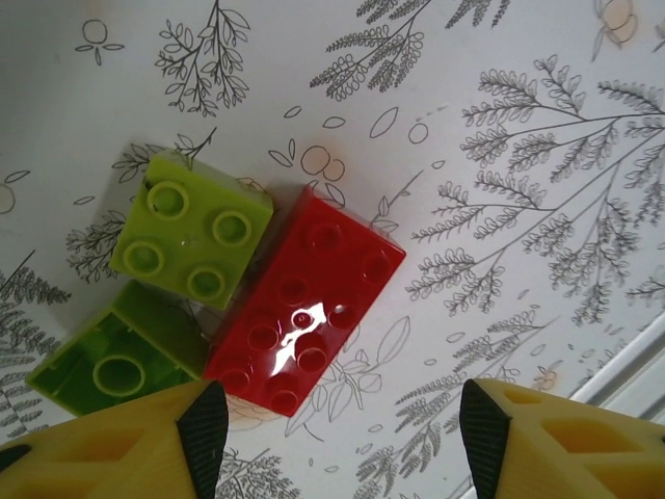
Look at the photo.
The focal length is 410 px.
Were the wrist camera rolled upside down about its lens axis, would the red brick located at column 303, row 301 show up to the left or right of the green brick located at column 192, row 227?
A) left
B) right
A)
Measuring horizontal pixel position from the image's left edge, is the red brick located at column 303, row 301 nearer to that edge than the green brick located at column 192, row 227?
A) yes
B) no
B)
